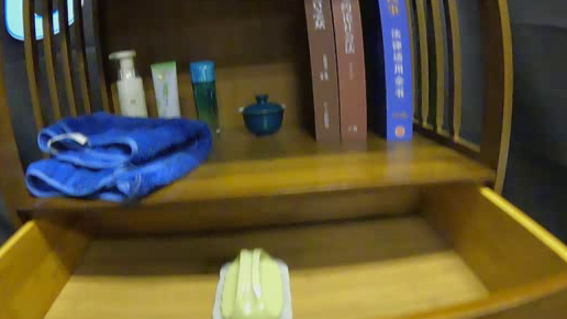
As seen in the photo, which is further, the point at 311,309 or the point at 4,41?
the point at 4,41

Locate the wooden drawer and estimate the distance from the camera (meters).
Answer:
[537,252], 0.240 meters

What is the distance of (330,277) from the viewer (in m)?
0.373

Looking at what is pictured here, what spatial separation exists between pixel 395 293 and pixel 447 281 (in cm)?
6.6

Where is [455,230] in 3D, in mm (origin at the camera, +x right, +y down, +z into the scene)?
(212, 93, 397)

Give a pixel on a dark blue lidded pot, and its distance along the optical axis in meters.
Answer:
[263, 116], 0.540 meters

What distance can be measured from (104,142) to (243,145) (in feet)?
0.688

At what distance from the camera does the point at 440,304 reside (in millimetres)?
312

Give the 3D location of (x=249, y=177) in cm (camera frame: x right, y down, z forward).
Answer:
(-3.5, 2.2, 38.0)

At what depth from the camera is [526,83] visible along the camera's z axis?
2.434ft

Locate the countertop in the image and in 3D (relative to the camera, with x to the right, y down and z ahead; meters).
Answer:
(318,169), at (0.038, 0.012, 0.390)

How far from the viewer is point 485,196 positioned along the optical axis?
1.093ft

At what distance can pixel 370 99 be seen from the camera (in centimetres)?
54.2

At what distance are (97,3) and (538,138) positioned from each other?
1038mm

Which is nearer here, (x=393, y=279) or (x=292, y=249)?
(x=393, y=279)

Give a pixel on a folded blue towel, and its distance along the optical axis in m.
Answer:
(118, 156), 0.355 m

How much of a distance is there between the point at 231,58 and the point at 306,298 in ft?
1.614

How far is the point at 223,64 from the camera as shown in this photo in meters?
0.638

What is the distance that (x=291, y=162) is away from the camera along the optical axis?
423 mm

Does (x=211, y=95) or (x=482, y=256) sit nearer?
(x=482, y=256)

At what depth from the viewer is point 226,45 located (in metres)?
0.628
